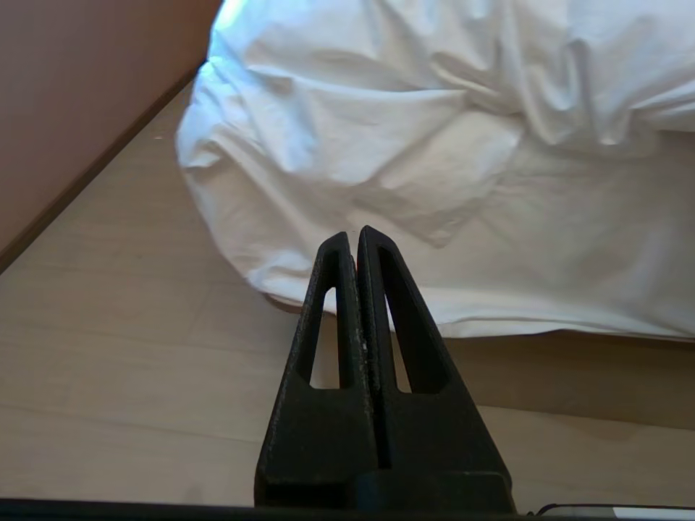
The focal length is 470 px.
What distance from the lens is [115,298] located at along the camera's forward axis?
3.579 feet

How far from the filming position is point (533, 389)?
85.9 centimetres

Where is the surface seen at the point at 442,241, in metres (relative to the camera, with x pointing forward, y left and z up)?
(0.598, -0.117, 0.024)

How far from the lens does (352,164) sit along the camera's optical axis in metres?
0.52

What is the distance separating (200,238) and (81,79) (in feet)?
2.22

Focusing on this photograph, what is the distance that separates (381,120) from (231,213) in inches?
9.94

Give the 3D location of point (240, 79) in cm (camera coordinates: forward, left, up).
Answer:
(55.9, 12.8, 21.7)

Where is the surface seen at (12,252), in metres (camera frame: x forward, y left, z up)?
(1.180, 0.884, 0.023)

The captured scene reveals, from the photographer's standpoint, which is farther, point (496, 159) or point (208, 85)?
point (208, 85)

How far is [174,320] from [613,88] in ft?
3.01

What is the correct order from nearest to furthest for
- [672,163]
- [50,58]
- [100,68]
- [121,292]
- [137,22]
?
[672,163] → [121,292] → [50,58] → [100,68] → [137,22]

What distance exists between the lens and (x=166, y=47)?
1.94 meters

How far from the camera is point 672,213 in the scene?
0.53 meters

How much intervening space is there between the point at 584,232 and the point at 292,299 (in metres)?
0.37

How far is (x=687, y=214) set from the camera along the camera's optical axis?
0.53m

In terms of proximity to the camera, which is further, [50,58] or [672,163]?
[50,58]

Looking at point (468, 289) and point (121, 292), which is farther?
point (121, 292)

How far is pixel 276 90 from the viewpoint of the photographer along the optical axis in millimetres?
539

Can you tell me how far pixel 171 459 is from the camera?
0.81 m

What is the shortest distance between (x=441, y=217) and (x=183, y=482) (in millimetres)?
628

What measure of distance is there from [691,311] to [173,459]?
80.8cm

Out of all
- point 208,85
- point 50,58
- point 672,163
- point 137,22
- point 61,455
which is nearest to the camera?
point 672,163

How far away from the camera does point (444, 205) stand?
21.72 inches
